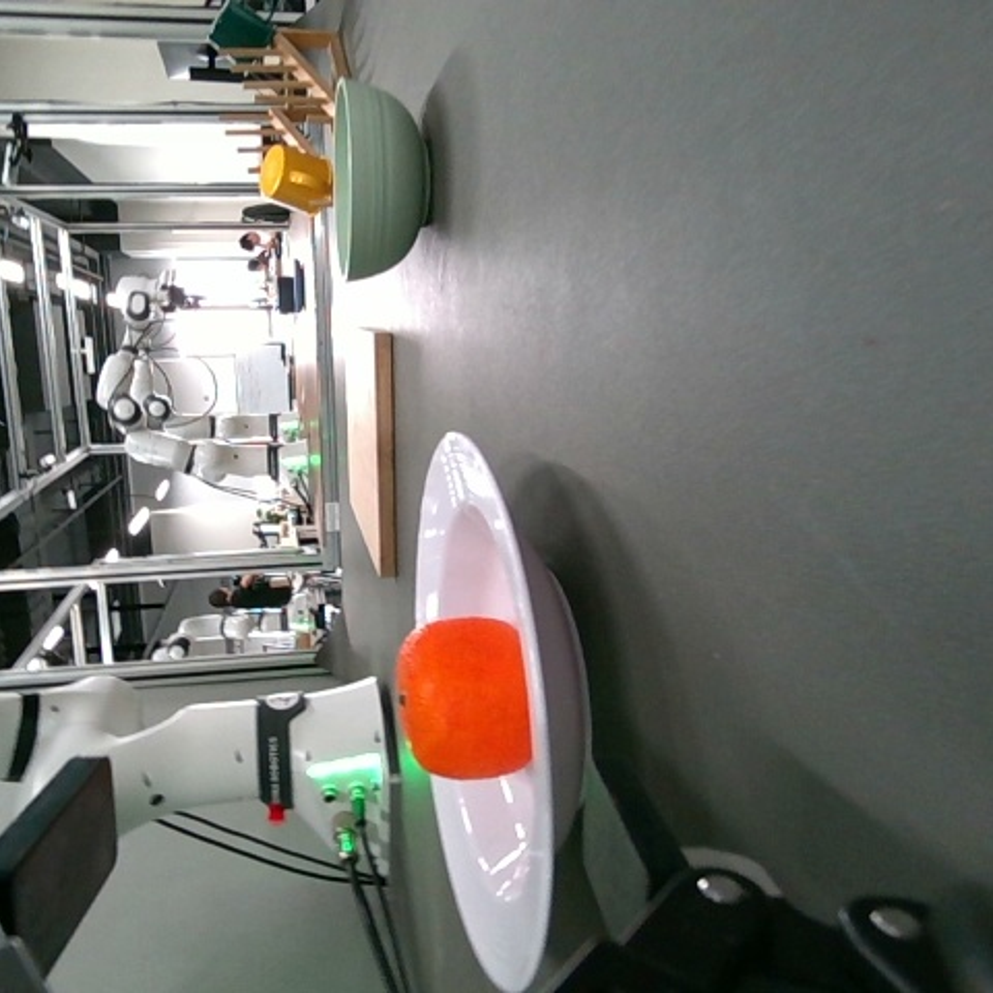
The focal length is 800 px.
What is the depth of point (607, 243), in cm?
25.6
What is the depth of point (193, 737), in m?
0.864
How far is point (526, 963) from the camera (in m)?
0.261
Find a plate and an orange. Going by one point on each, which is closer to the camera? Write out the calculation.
Plate: at (497, 828), depth ≈ 35.7 cm
Orange: at (464, 698), depth ≈ 31.8 cm
Depths: 31.8 < 35.7
Closer: orange
